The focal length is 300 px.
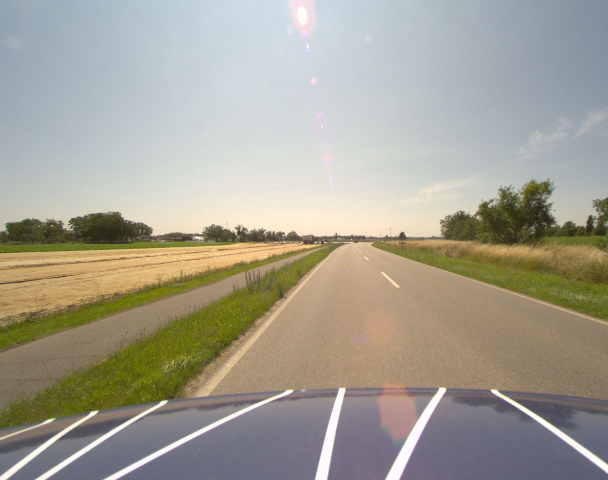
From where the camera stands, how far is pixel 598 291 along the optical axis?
26.1 feet

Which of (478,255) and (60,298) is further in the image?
(478,255)

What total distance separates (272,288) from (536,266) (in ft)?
38.9

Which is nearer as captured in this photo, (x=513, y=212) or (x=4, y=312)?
(x=4, y=312)

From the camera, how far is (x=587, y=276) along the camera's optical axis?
918cm

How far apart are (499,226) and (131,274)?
89.0ft

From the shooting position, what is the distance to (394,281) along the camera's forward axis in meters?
11.0

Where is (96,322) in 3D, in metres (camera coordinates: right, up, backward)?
(-5.23, -2.11, -8.44)

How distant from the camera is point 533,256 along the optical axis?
12.5 metres

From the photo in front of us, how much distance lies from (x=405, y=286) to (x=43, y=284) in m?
18.0

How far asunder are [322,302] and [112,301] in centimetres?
780

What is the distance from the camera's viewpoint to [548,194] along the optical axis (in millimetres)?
19262

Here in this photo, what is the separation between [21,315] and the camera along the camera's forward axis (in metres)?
10.00

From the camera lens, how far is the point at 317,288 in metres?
9.90

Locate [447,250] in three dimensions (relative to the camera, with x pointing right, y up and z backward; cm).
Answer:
(1251, -89, -2417)

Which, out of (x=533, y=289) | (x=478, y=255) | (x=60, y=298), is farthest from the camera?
(x=478, y=255)

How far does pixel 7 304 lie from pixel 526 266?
20.7 metres

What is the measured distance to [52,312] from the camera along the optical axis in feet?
34.7

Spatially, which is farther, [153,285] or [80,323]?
[153,285]

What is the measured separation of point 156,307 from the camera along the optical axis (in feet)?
33.4

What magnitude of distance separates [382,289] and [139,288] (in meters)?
11.5

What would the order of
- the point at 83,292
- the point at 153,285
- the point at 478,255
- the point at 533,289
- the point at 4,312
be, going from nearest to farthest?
the point at 533,289
the point at 4,312
the point at 83,292
the point at 153,285
the point at 478,255

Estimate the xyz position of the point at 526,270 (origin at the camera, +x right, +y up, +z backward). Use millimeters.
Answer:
(10428, -1456, -12586)
